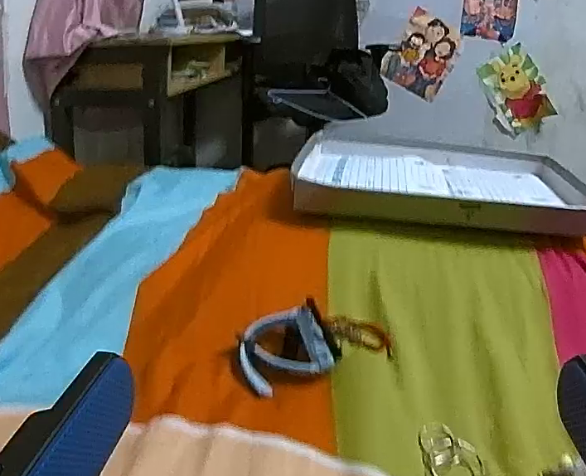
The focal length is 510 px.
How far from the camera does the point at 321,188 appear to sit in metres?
0.515

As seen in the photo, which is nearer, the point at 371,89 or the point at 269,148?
the point at 371,89

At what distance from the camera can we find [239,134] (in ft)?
8.099

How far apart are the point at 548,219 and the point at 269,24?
1759 millimetres

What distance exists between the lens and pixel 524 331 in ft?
1.422

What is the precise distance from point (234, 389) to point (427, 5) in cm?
217.4

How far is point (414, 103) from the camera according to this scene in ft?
7.489

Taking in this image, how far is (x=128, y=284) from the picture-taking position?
1.712 feet

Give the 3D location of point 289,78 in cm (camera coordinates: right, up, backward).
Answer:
(-2.0, 63.0, -195.7)

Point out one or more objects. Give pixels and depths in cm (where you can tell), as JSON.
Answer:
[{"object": "thin reddish-brown cord", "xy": [364, 336]}, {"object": "pale blue bracelet-like band", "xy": [285, 352]}, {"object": "shallow grey tray", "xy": [451, 211], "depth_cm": 50.0}]

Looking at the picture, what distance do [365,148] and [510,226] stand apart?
285mm

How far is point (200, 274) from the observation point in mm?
504

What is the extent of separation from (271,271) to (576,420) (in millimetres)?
402

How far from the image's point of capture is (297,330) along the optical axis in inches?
16.88

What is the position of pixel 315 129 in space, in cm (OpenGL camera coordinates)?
(8.6, 43.0, -200.2)

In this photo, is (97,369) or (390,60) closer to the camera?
(97,369)

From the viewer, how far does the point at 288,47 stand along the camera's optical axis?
197.5 centimetres

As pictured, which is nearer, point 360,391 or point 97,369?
point 97,369
